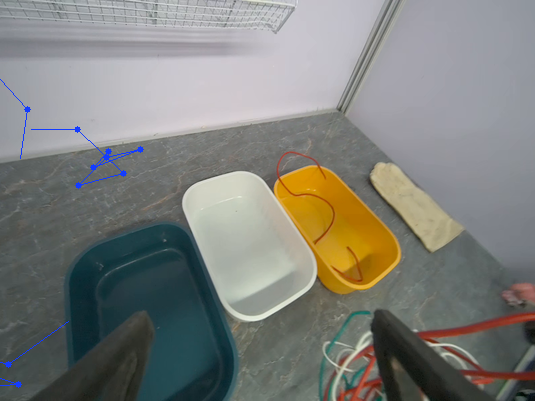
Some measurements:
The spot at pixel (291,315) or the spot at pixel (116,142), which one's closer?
the spot at pixel (291,315)
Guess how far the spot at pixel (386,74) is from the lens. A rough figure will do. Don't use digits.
twenty-eight inches
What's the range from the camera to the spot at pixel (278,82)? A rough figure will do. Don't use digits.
twenty-six inches
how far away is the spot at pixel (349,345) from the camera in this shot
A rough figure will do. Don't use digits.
fifteen inches
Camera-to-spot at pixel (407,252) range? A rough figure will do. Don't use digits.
twenty inches
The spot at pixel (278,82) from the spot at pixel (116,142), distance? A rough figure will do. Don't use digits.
eighteen inches
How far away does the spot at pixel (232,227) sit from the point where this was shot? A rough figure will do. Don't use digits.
eighteen inches
